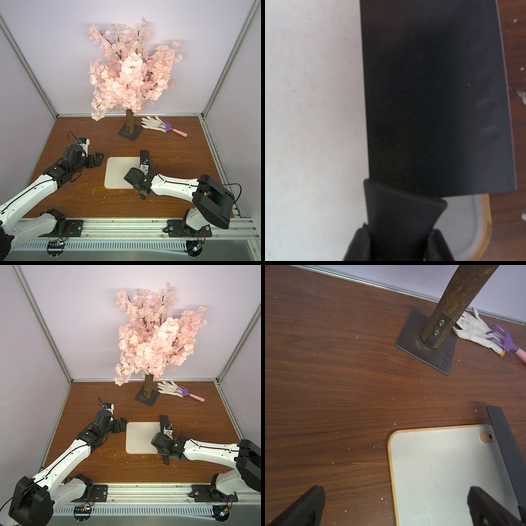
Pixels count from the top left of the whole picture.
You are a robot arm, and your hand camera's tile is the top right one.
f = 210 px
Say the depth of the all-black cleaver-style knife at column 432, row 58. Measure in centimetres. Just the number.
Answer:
10
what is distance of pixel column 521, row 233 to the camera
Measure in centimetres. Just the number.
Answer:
13
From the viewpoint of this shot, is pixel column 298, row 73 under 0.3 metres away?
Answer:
yes
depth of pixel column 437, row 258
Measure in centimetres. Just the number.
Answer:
7
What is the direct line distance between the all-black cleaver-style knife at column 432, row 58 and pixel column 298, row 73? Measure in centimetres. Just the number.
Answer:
9
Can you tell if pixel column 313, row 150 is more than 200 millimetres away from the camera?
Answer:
no
